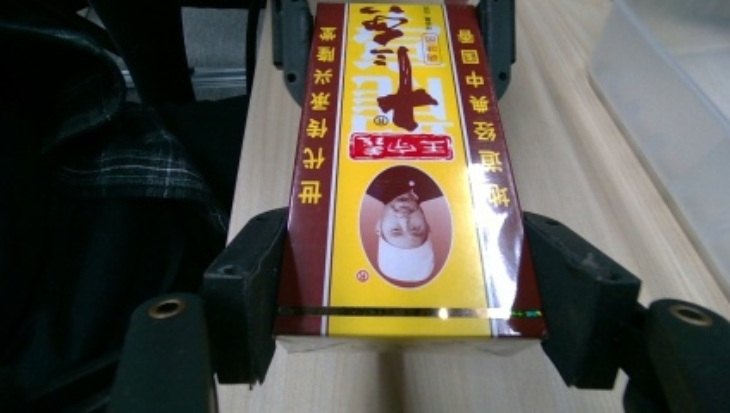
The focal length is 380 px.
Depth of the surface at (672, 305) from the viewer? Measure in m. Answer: 0.062 m.
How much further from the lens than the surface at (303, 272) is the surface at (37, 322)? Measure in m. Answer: 0.116 m.
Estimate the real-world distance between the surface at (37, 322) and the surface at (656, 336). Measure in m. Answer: 0.263 m.
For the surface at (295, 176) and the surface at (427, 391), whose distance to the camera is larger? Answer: The surface at (427, 391).
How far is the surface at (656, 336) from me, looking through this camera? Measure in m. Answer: 0.058 m.
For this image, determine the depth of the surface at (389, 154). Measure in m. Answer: 0.094 m.
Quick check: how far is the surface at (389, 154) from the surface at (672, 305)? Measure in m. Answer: 0.063 m.
